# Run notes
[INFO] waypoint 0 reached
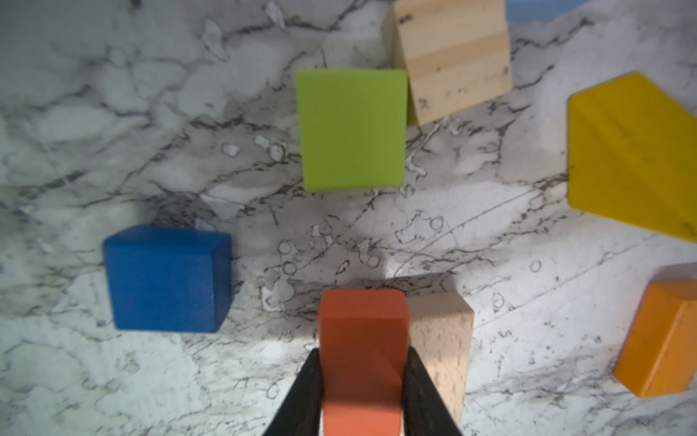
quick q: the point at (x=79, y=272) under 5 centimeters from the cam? no
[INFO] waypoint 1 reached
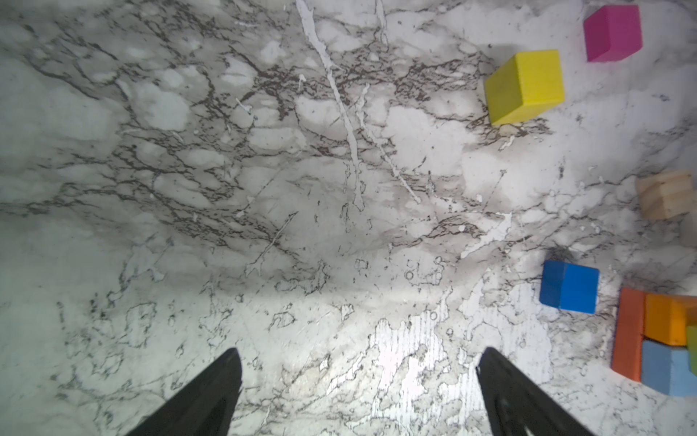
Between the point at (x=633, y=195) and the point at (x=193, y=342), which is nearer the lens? the point at (x=193, y=342)
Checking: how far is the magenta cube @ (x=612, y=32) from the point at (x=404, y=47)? around 14.9 centimeters
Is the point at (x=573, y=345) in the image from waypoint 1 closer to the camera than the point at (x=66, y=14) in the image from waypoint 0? no
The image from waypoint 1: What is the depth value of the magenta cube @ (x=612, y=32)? around 17.2 centimeters
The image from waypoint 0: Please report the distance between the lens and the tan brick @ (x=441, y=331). around 9.5 centimeters
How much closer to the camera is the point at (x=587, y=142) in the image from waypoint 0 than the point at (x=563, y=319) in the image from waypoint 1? 9.3 centimeters
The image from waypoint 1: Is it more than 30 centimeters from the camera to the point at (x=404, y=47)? no
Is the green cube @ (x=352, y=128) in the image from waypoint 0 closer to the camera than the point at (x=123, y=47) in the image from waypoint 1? yes
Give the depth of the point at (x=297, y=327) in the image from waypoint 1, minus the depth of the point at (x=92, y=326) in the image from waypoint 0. 5.9 centimeters
